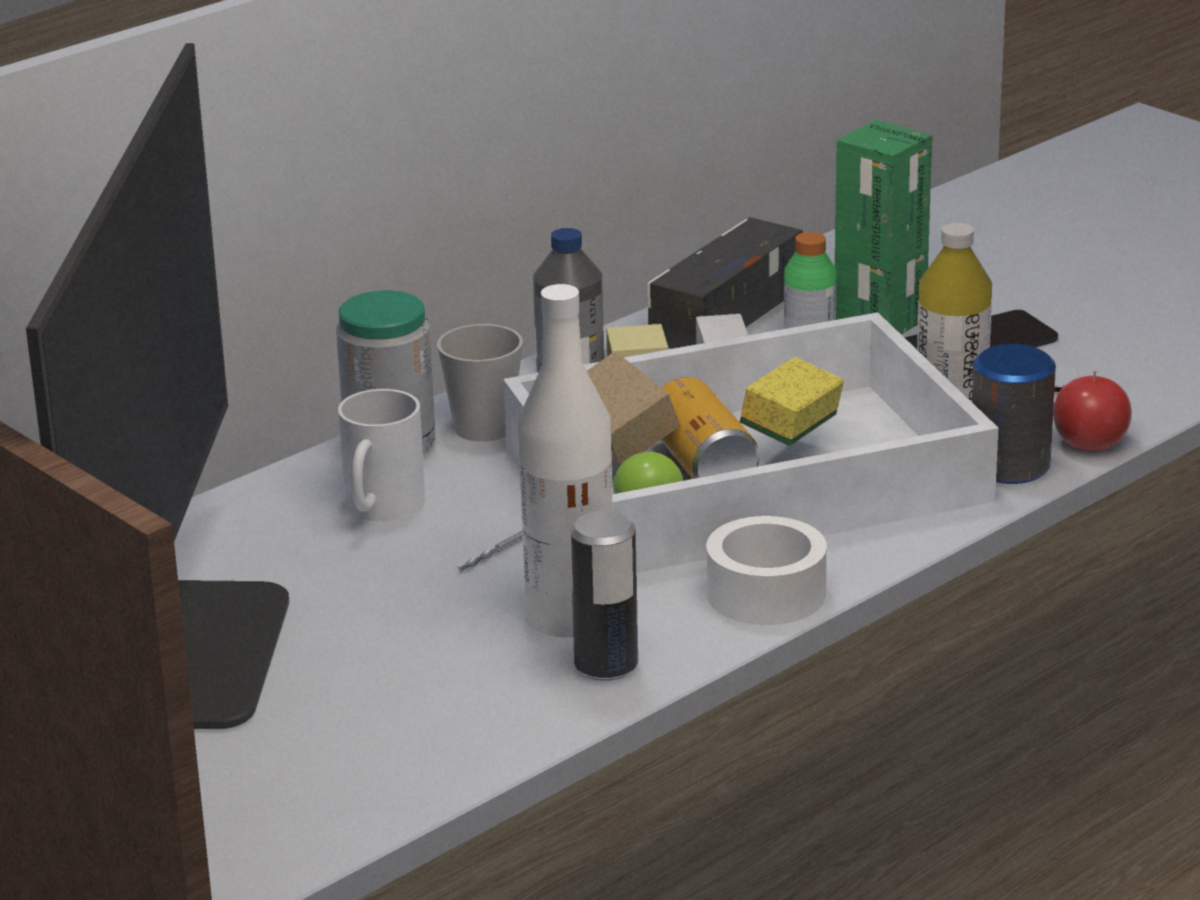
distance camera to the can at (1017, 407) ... 2.61 metres.
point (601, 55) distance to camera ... 3.16 metres.
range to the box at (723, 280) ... 2.90 metres.
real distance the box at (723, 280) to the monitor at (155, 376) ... 0.75 metres.
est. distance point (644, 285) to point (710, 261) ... 0.39 metres.
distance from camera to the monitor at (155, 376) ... 2.33 metres.
